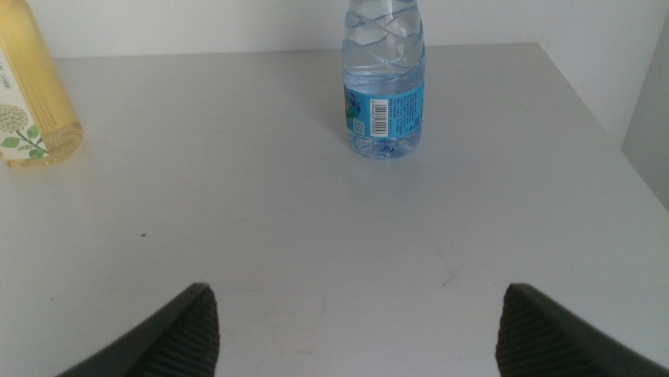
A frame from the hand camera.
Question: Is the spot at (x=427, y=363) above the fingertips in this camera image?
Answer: No.

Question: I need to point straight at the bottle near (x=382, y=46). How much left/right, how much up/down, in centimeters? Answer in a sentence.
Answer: The offset is 2.9 cm to the right and 5.1 cm up.

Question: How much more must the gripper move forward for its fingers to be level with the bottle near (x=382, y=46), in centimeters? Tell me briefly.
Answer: 26.8 cm along the approach axis.

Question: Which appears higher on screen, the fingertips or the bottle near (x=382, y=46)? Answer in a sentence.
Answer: The bottle near (x=382, y=46) is higher in the photo.

